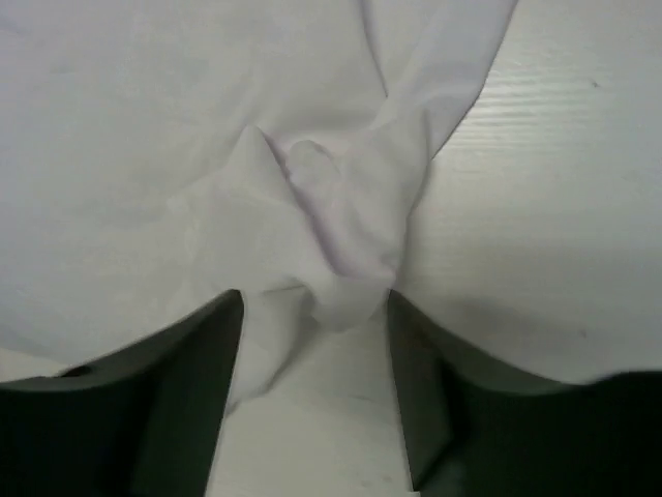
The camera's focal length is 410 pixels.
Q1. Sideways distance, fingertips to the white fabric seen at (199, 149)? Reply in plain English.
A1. Roughly 76 mm left.

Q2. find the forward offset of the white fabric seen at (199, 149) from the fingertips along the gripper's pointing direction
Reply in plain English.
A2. Looks like 125 mm.

